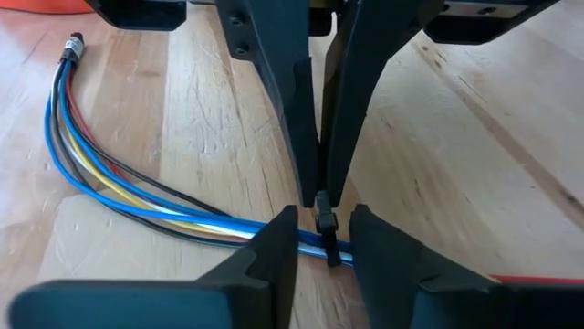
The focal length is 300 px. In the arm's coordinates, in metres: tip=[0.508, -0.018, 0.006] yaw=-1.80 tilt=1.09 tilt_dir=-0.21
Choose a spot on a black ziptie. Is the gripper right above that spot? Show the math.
Black ziptie: pixel (326, 227)
Spot straight below the gripper: (321, 218)
Error right in the picture ≈ 0.001 m
Error up in the picture ≈ -0.005 m
Picture right, in the arm's axes = (cos(yaw), sin(yaw)) = (cos(-1.80), sin(-1.80)) = (-0.227, -0.974)
Picture up, in the arm's axes = (-sin(yaw), cos(yaw)) = (0.974, -0.227)
Move = error right · picture right + error up · picture up = 0.001 · (-0.227, -0.974) + (-0.005) · (0.974, -0.227) = (-0.005, 0.000) m
Goal = tip + move = (0.508, -0.018) + (-0.005, 0.000) = (0.503, -0.018) m
Distance to move = √((-0.005)² + 0.000²) = 0.005 m
Lined up (within 0.02 m)? 0.005 < 0.02, so yes
